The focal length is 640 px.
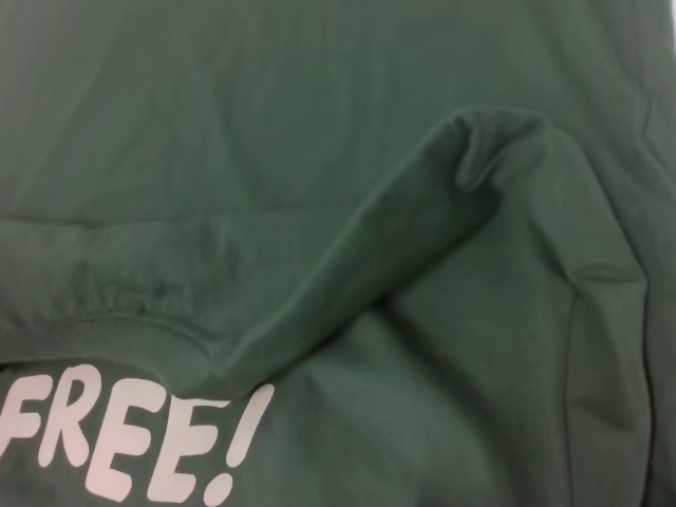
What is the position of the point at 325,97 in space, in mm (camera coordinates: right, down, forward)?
(-9, -77, 314)

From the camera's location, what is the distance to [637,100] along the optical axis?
0.787 feet

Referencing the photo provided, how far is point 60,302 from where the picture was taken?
353 mm

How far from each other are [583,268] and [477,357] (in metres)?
0.047

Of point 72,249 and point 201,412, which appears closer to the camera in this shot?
point 201,412

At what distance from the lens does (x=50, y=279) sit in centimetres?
36.4

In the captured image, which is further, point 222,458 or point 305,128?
point 305,128

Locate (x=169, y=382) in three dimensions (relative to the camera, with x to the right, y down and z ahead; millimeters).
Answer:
(-70, 51, 259)

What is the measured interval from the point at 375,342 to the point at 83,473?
0.525 feet

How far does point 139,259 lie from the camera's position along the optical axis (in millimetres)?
334

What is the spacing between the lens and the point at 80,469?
0.985 feet

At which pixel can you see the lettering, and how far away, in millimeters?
(127, 429), 294 millimeters

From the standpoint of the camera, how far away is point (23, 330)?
35.9 cm

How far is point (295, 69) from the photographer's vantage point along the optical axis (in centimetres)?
33.2

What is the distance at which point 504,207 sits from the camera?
0.242m

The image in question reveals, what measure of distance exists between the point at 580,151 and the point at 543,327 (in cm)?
6.5

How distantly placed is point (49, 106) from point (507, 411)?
36.8cm
